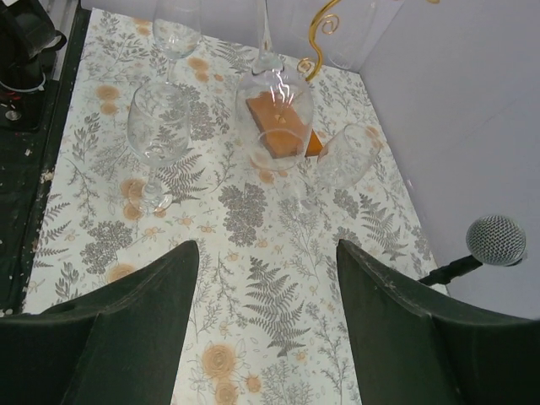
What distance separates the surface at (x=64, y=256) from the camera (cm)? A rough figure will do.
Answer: 44 centimeters
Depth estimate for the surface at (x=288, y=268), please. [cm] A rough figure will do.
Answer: 55 centimeters
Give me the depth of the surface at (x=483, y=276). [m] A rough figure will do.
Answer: 0.62 meters
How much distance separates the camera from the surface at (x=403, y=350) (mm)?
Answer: 76 millimeters
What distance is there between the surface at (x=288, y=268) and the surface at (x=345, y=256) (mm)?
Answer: 430 millimeters
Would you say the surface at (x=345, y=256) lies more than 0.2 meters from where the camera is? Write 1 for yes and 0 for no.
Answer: 0
